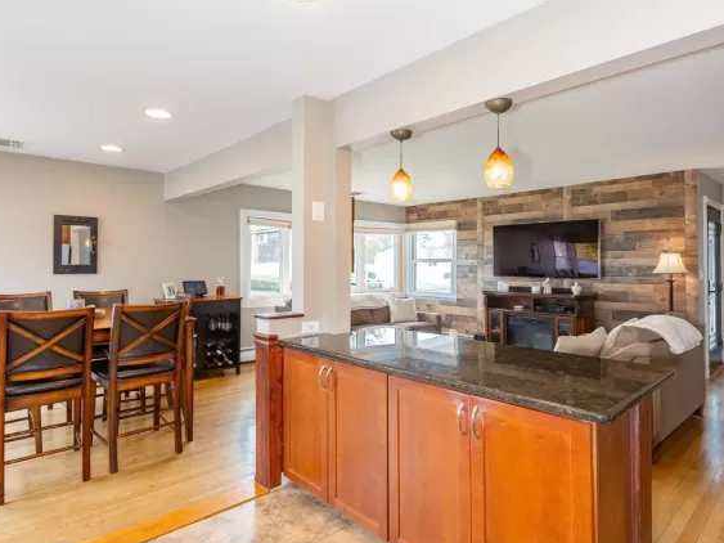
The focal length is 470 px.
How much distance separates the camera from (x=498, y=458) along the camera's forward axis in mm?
1525

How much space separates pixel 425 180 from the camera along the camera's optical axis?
5767mm

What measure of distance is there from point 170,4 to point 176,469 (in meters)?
2.51

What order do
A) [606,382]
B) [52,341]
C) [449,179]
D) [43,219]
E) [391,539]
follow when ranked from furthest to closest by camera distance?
[449,179], [43,219], [52,341], [391,539], [606,382]

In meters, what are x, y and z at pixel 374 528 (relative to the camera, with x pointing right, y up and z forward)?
(0.05, -1.07, 1.97)

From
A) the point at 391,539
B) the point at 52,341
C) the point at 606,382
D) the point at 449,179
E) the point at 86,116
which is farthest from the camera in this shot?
the point at 449,179

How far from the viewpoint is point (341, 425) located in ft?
7.01

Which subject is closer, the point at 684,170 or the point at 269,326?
the point at 269,326

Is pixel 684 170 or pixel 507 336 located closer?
pixel 684 170

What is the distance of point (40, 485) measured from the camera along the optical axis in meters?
2.64

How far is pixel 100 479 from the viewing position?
272 centimetres

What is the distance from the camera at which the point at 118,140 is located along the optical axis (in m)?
4.03

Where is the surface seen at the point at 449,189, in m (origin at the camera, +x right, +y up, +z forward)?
(1.19, 1.11, 6.35)

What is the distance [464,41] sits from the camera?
226 centimetres

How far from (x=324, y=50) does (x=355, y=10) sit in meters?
0.39

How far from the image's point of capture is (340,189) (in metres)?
3.01

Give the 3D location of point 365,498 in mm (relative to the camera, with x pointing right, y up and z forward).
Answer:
(17, -976, 2024)

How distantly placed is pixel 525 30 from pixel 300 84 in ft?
4.38

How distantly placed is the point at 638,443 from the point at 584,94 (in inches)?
88.4

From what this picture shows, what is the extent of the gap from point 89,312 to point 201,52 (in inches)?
61.4

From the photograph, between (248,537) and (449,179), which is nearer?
(248,537)

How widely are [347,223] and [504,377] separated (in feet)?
5.52

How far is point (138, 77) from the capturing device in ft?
8.99
